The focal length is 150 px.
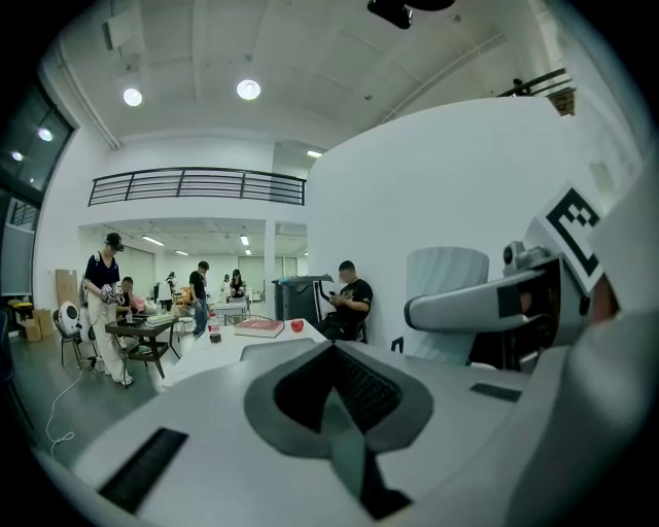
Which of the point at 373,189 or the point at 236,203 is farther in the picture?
the point at 236,203

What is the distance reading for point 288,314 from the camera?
1.872 m

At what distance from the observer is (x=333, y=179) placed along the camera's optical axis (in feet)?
8.352

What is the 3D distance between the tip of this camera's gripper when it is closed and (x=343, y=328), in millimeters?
1402

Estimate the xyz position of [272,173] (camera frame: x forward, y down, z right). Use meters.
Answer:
(3.490, -2.311, -1.388)

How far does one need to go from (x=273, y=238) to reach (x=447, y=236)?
3165 mm

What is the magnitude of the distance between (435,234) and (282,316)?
8.027 feet

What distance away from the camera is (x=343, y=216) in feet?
7.367

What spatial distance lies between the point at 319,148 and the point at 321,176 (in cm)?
198.4

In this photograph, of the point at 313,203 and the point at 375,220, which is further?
the point at 313,203

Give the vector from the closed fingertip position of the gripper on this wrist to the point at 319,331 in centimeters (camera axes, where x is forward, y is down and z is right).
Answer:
(136.0, 62.2, -8.2)

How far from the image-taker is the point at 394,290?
1.423 metres

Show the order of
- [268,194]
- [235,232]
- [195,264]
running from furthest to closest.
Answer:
1. [195,264]
2. [235,232]
3. [268,194]

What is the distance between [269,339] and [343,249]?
1685 mm

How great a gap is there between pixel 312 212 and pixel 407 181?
2366 mm

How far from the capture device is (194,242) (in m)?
4.477

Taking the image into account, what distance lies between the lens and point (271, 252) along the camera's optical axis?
328.9cm

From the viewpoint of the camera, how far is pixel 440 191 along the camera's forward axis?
3.326ft

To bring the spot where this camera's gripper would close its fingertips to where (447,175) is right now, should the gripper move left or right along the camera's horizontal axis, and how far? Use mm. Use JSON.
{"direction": "right", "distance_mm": 937}

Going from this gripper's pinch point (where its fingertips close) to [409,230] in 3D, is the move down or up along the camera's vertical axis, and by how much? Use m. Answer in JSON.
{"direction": "up", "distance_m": 0.364}

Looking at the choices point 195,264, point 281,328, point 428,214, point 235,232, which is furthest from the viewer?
point 195,264

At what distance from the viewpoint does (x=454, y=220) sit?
93.7 centimetres

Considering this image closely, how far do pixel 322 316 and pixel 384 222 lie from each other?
4.428ft

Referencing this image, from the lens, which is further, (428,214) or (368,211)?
(368,211)

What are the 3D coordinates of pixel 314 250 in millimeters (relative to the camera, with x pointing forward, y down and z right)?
(3201, -285, -262)

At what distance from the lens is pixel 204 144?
111.65 inches

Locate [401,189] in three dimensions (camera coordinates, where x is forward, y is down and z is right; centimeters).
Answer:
(134.7, -72.9, 72.2)
